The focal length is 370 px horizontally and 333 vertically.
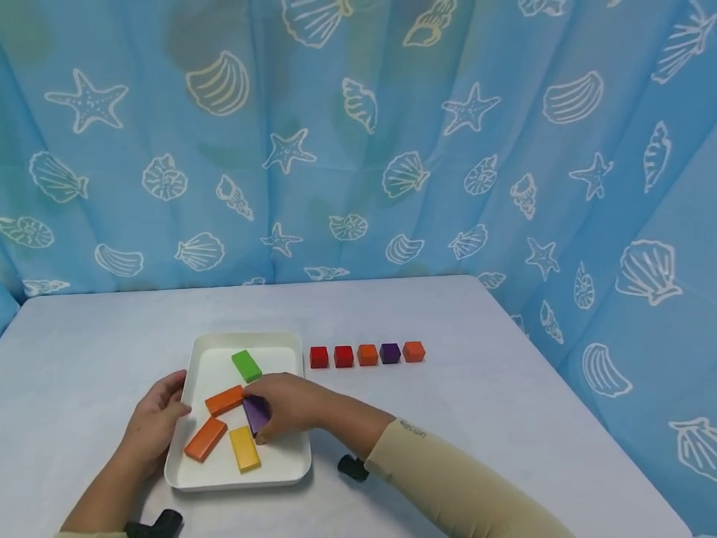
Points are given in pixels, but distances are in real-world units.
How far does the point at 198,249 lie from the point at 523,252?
2.334 feet

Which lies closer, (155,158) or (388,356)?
(155,158)

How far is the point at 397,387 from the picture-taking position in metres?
0.642

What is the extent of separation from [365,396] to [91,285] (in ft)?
1.963

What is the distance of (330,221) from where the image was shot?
738 mm

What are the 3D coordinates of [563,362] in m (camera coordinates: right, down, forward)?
(0.386, 0.198, 0.758)

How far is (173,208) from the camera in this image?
2.109 ft

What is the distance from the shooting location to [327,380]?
0.632 m

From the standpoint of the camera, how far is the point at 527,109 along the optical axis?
71.1 centimetres

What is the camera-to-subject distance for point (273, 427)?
0.490 metres

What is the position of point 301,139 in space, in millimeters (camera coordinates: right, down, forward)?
(-98, -247, 628)

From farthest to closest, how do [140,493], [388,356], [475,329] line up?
1. [475,329]
2. [388,356]
3. [140,493]

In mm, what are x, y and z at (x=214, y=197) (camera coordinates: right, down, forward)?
(-263, -146, 651)

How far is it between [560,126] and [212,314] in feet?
2.519

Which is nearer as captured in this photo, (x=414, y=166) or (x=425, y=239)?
(x=414, y=166)

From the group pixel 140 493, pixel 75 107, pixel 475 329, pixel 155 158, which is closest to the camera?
pixel 140 493

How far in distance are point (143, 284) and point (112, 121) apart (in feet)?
1.193

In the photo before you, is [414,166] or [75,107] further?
[414,166]

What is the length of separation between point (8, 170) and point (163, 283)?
33.1cm

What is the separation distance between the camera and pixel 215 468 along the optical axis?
47.8 centimetres

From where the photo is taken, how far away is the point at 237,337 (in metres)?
0.656

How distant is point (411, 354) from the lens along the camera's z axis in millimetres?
690

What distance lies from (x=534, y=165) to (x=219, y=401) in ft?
2.496
